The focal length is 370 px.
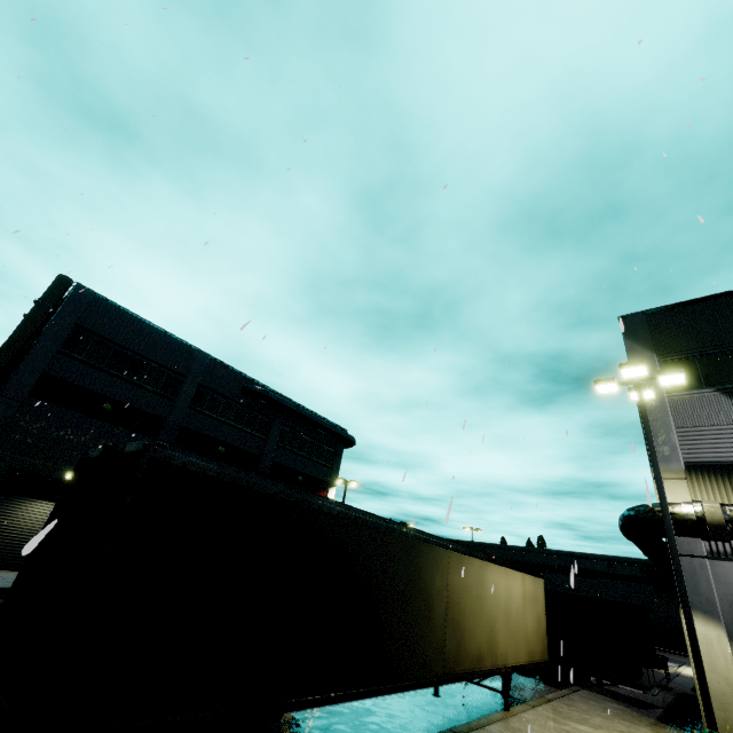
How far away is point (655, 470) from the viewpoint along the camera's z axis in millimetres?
10898

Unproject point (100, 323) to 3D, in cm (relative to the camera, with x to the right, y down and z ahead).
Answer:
(-1652, -266, 2273)

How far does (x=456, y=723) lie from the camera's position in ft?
31.4

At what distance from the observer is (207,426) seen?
26.8 metres

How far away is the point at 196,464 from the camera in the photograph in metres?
4.77

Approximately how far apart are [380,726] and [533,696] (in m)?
8.71

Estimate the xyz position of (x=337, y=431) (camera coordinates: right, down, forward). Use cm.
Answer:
(-280, 620, 3509)

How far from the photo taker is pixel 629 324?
1670cm

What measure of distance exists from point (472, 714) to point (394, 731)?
11.8 ft

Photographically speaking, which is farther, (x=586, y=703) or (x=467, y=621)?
(x=586, y=703)

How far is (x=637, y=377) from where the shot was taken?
12055 millimetres

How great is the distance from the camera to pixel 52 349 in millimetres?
20500

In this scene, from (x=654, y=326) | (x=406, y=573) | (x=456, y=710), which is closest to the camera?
(x=406, y=573)

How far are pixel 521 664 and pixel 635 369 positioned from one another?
9.73 metres

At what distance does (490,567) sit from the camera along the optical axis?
10750 mm

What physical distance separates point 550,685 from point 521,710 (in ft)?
24.2

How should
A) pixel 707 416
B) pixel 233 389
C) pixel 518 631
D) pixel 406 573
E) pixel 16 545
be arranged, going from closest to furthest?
pixel 406 573, pixel 518 631, pixel 707 416, pixel 16 545, pixel 233 389

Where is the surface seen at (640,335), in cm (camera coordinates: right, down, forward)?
(1213, -139, 1620)

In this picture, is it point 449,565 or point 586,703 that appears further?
point 586,703

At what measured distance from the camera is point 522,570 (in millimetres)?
12547

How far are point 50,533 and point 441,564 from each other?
25.1 ft

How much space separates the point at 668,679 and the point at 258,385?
30849 mm
